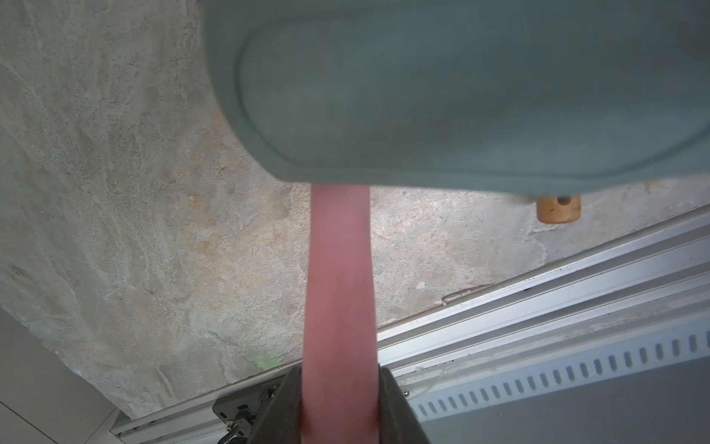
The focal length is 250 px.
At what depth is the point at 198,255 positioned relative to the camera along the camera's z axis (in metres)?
0.225

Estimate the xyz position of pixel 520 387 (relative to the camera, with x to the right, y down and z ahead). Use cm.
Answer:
(16.4, 15.4, 25.1)

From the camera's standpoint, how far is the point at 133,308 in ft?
0.836

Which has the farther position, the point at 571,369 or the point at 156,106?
the point at 571,369

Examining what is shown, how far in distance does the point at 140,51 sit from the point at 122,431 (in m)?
0.467

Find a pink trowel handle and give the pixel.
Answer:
[339, 270]

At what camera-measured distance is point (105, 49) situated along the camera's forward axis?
0.170 meters

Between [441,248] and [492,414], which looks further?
[492,414]

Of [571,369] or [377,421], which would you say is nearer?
[377,421]

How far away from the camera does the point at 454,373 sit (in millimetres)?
251

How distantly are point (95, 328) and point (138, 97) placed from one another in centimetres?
26.0

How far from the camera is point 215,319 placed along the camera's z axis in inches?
9.88

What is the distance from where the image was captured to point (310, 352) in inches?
2.83

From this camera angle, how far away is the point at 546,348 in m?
0.233

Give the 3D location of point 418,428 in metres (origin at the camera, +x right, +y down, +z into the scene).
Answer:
(0.016, 0.050, 0.064)

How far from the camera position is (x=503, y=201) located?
0.191 m

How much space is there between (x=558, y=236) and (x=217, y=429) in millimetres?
431

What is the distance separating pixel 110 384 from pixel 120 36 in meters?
0.380
